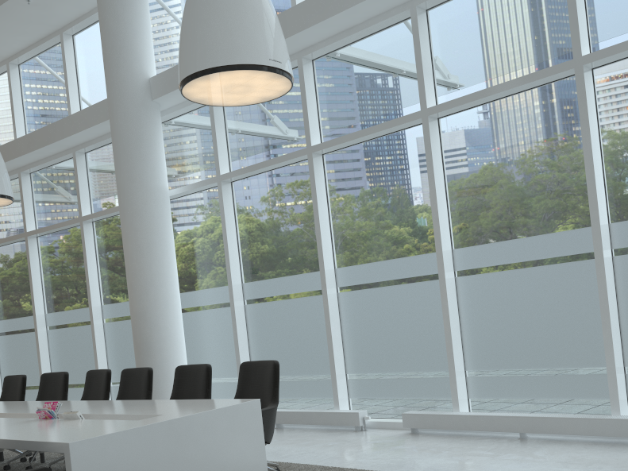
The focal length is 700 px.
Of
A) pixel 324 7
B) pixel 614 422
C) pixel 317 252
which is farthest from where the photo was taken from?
pixel 317 252

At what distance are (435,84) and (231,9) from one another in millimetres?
2644

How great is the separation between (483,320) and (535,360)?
65cm

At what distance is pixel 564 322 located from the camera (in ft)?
20.2

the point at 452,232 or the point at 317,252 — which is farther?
the point at 317,252

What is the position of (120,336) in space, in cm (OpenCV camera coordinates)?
(-298, 155, 1084)

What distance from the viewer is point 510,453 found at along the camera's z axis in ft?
18.2

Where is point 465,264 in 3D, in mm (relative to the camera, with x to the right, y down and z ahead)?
(1497, 281, 6908)

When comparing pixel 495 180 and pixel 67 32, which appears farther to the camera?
pixel 67 32

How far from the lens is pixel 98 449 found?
397 cm

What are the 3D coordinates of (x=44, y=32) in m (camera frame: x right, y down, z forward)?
(-4.22, -3.15, 11.64)

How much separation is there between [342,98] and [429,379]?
3246 mm

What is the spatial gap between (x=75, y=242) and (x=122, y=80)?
337cm

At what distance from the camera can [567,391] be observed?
6.13 m

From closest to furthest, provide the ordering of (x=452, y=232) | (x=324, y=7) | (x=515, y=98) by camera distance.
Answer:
(x=515, y=98), (x=452, y=232), (x=324, y=7)

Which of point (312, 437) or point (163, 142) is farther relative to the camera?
point (163, 142)

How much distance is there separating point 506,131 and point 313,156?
7.68 ft

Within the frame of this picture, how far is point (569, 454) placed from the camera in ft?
17.3

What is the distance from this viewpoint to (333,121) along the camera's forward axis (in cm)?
814

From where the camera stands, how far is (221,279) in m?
9.40

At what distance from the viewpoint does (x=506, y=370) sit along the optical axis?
6570 millimetres

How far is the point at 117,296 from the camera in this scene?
10.9 m

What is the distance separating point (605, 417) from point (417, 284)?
238 cm
